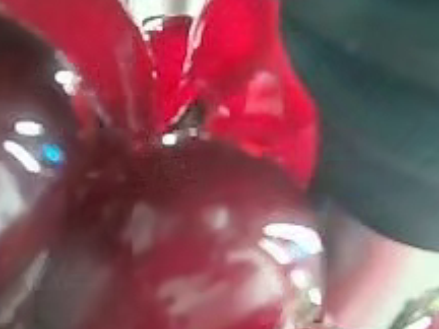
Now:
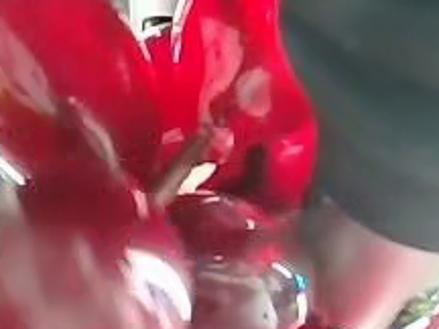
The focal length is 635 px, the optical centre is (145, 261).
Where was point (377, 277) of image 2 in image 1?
moved
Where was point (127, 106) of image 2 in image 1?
moved
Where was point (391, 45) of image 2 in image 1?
on the gripper
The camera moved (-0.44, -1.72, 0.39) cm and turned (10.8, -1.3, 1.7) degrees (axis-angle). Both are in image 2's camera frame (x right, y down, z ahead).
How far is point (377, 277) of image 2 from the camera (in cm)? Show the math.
Match in image 1: it moved, so can't triangulate
Depth ≈ 9.8 cm
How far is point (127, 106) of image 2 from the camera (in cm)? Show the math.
Match in image 1: it moved, so can't triangulate
Depth ≈ 11.0 cm
